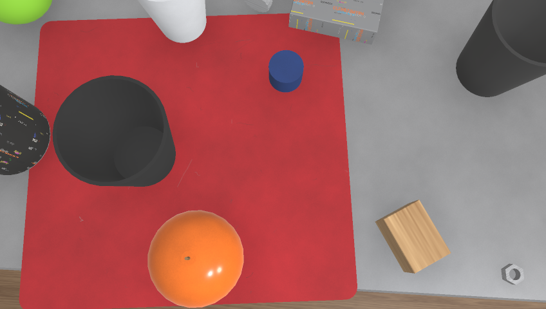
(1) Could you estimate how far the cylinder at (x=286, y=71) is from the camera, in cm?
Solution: Roughly 43.6 cm from the viewpoint.
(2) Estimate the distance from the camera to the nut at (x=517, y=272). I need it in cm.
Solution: 41.9 cm, roughly.
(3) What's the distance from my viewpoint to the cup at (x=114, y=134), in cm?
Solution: Maybe 43.3 cm.
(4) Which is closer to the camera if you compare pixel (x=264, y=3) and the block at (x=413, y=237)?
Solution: The block at (x=413, y=237), I think.
